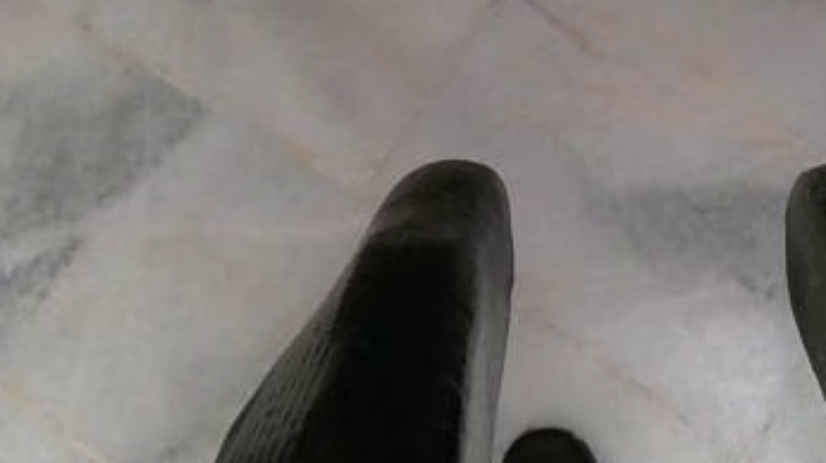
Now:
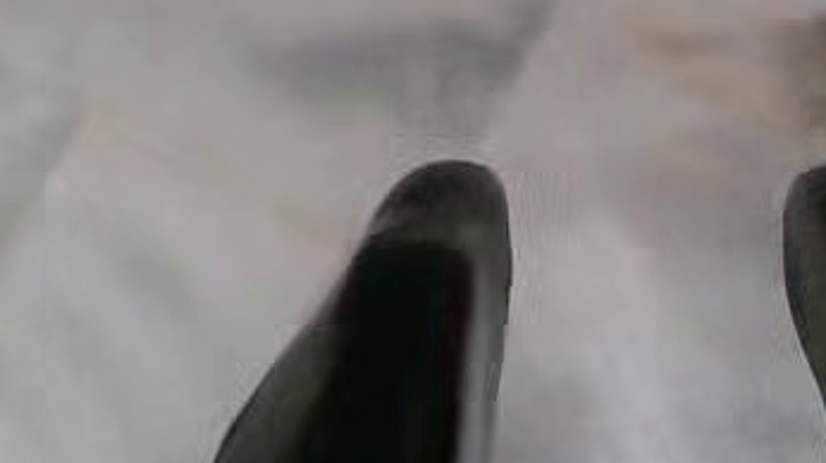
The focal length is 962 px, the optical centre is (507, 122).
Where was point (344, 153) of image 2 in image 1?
[685, 320]
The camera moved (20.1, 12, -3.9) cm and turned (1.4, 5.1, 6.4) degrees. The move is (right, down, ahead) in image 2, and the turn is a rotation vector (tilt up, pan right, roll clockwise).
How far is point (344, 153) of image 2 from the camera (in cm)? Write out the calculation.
In image 1: (685, 320)
Lens distortion: small
Without the rotation = (685, 320) rotated by (-1.4, -5.1, -6.4) degrees = (620, 326)
Disparity in x = 620 - 344 = 276 px
Pixels from centre = 620 - 507 = 113 px
Depth = (focal length · move right - pixels from centre · move ahead) / disparity = (962 · 20.1 - 113 · (-3.9)) / 276 = (19336.2 - (-440.7)) / 276 = 19776.9 / 276 = 71.7 cm
